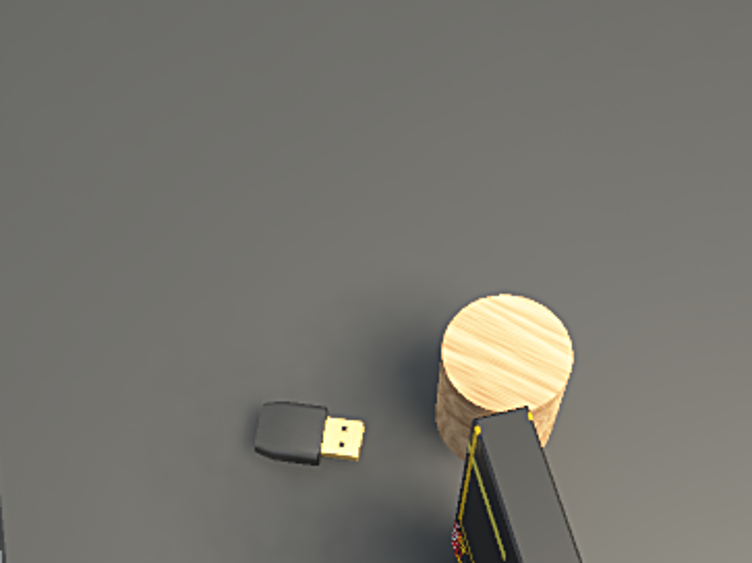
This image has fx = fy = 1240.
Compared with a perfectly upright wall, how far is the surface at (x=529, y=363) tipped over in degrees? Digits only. 90
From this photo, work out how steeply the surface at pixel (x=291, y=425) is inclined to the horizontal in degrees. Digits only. 0
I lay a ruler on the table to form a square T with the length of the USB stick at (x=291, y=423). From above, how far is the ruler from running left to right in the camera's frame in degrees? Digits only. 81
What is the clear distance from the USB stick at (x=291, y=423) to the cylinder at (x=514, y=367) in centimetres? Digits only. 2.4
